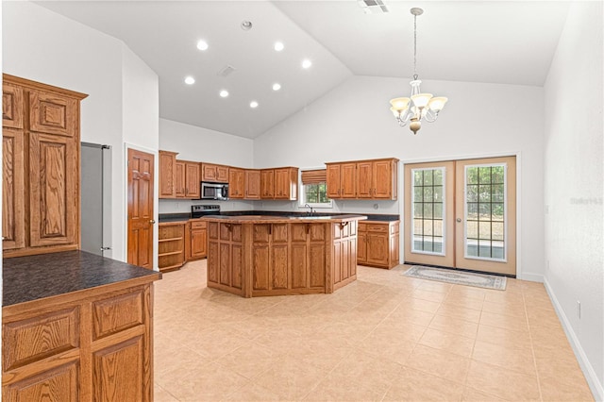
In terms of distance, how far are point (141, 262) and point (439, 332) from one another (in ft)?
13.7

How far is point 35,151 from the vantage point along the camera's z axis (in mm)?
2258

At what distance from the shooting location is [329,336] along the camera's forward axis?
3.09 metres

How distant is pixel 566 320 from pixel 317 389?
2.66 meters

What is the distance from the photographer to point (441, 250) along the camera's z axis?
602cm

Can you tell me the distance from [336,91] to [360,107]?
2.56 feet

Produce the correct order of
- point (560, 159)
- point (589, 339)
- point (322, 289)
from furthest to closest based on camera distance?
point (322, 289), point (560, 159), point (589, 339)

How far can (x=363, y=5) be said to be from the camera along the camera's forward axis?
3.58m

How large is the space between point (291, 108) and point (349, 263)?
4.30 metres

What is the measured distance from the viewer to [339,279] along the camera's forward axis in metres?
4.66

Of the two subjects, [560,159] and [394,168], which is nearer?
[560,159]

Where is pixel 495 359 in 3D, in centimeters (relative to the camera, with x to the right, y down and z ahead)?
(164, 133, 270)

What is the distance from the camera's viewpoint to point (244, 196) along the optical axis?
8164 millimetres

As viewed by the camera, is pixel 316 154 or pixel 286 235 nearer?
pixel 286 235

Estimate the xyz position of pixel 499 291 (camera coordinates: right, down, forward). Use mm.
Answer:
(2830, 1290, 4582)

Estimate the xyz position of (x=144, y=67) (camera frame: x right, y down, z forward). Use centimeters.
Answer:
(-246, -209, 502)

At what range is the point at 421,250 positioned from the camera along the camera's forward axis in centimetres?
626

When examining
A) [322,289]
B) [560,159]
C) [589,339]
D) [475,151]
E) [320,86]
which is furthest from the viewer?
[320,86]

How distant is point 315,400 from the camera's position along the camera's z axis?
2162 mm

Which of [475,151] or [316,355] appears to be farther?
[475,151]

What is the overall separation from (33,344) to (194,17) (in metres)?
4.33

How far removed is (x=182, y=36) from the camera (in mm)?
4652

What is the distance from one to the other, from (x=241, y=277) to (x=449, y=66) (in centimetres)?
450
